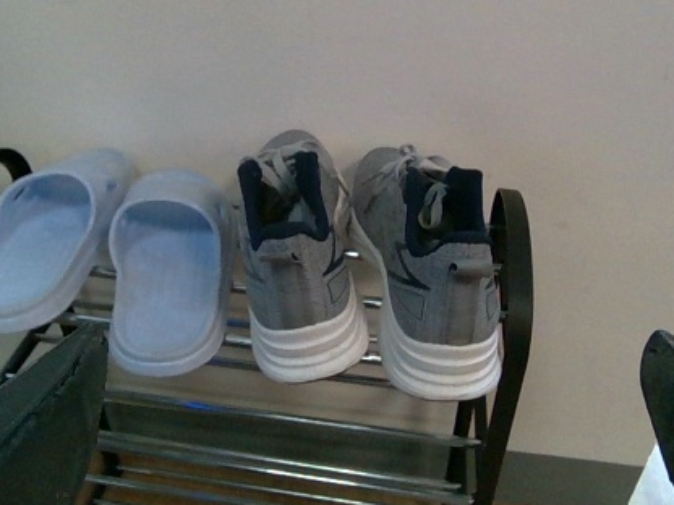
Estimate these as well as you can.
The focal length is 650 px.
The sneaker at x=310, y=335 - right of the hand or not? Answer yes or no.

no

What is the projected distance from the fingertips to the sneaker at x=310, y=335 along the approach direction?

Only counting the approach direction, the sneaker at x=310, y=335 is forward of the fingertip plane by 24.7 centimetres.

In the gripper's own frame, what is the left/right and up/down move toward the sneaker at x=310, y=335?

The sideways and vertical offset from the gripper's axis to the sneaker at x=310, y=335 is 1.7 centimetres left and 21.9 centimetres down.

